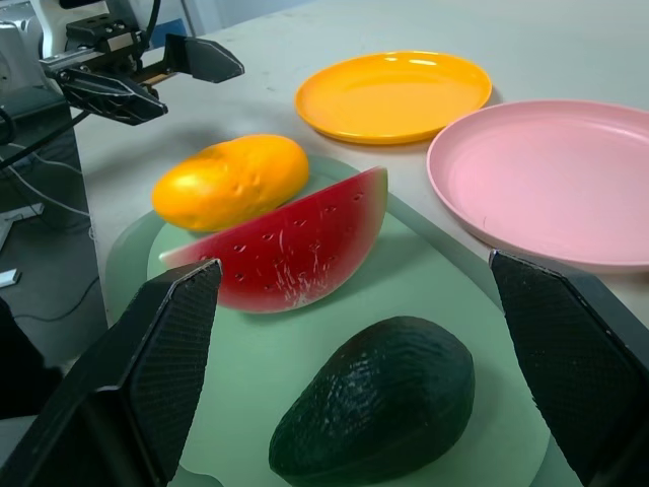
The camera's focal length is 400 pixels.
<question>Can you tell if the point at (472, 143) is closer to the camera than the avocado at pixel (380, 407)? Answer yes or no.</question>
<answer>no</answer>
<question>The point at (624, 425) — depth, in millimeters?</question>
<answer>59 mm</answer>
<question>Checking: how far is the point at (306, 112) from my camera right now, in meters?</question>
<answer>0.407 m</answer>
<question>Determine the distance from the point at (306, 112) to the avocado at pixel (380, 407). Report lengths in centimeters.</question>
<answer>33.2 cm</answer>
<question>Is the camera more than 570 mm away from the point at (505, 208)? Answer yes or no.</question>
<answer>no</answer>
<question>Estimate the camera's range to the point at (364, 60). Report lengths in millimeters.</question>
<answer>476 mm</answer>
